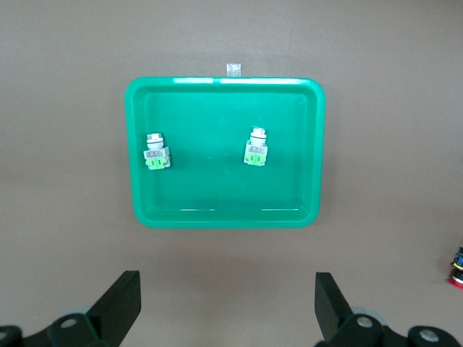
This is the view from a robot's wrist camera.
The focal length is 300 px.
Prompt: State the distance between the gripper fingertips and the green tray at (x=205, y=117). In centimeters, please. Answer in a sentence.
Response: The gap between the jaw tips and the green tray at (x=205, y=117) is about 39.4 cm.

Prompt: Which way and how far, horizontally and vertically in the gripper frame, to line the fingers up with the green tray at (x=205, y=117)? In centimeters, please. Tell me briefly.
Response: Move 6.5 cm left and 11.6 cm up.

